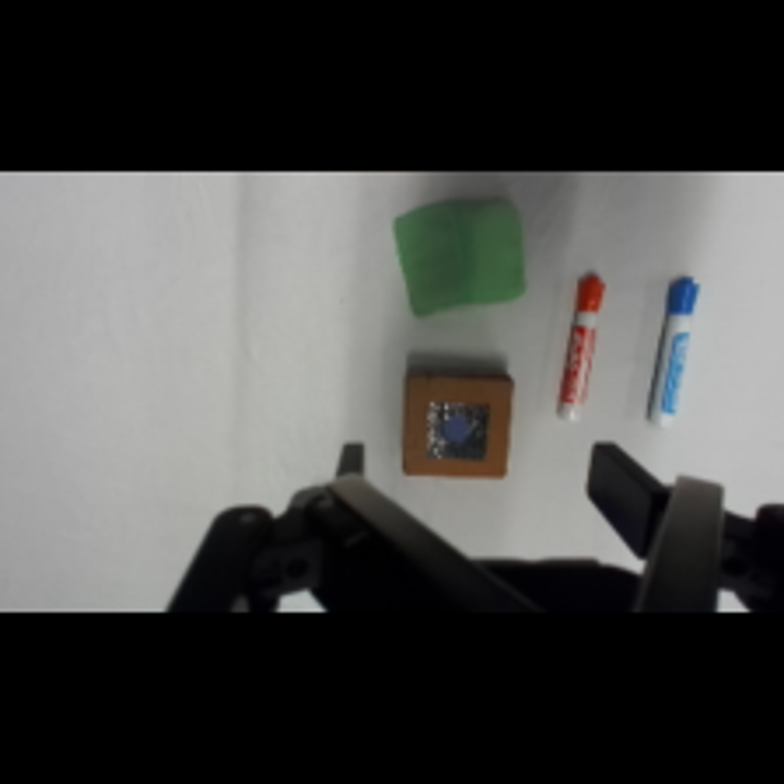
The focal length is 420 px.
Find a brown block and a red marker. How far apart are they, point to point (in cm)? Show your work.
Brown block: at (428, 397), depth ≈ 36.1 cm
Red marker: at (593, 288), depth ≈ 36.1 cm
Offset in the image plane ≈ 16.8 cm
Depth offset = 36.1 − 36.1 = 0.0 cm
Distance = √(offset in the image plane² + depth offset²) = √(16.8² + 0.0²) = 16.8 cm
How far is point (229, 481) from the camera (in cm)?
42.9
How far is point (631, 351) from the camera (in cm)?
38.0
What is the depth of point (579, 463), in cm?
40.6
